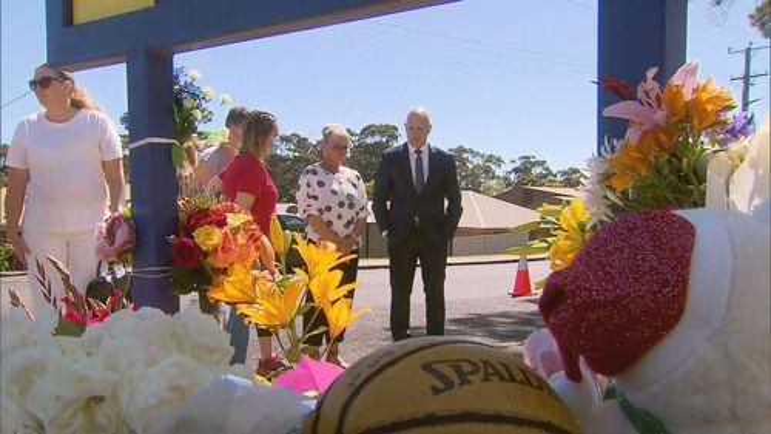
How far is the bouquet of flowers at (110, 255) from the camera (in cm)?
314.6
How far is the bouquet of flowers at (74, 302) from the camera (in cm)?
164.0
